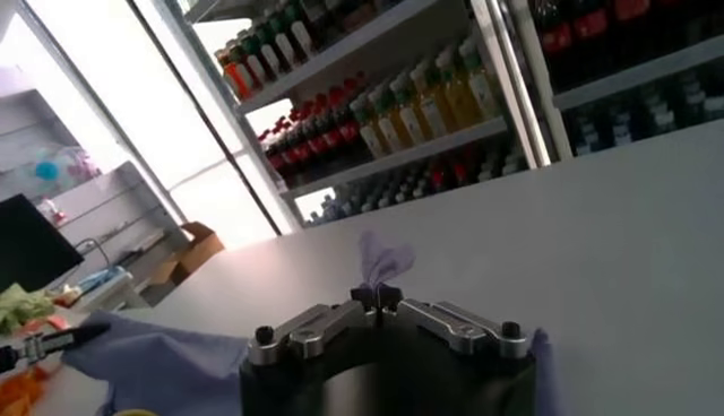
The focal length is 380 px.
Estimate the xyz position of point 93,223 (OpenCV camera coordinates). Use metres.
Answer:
(-2.111, 0.083, 2.880)

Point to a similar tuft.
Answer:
(380,259)

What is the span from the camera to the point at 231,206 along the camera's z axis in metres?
2.762

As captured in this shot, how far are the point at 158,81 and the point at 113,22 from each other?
1.373 feet

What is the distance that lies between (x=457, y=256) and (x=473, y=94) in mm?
699

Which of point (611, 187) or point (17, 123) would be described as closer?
point (611, 187)

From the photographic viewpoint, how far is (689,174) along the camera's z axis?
0.334 m

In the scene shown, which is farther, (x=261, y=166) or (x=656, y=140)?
(x=261, y=166)

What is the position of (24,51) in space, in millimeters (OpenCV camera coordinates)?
(-2649, -1249, 2895)

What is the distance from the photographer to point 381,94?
110.2 centimetres

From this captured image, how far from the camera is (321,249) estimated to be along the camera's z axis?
0.608 meters

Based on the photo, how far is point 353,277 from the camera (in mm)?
478

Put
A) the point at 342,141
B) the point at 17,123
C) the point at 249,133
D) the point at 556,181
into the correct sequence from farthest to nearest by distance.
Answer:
1. the point at 17,123
2. the point at 249,133
3. the point at 342,141
4. the point at 556,181

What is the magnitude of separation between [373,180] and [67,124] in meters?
3.094

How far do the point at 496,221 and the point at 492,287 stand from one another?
0.363ft

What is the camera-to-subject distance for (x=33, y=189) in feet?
8.801

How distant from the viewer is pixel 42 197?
2714mm

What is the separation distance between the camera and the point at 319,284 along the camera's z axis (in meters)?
0.509
